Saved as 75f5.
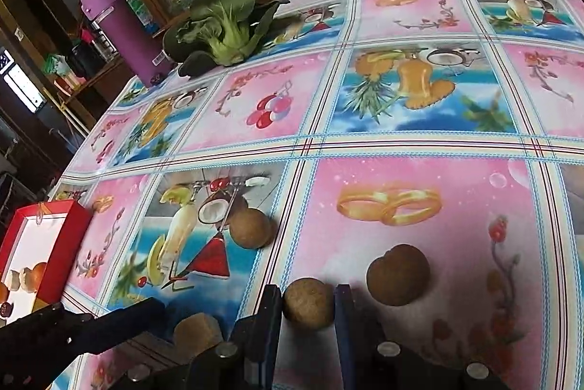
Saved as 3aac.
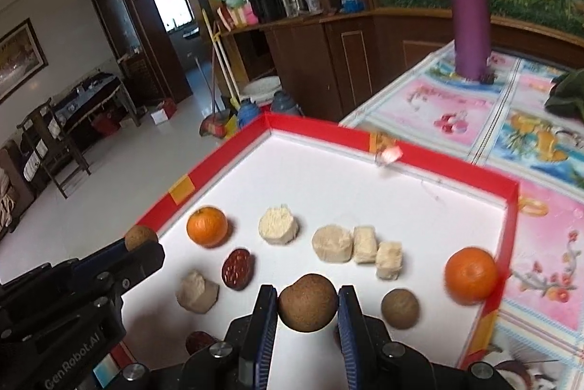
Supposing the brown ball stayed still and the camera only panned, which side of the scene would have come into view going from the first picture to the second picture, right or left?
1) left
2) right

2) right

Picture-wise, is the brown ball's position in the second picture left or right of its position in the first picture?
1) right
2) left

2) left

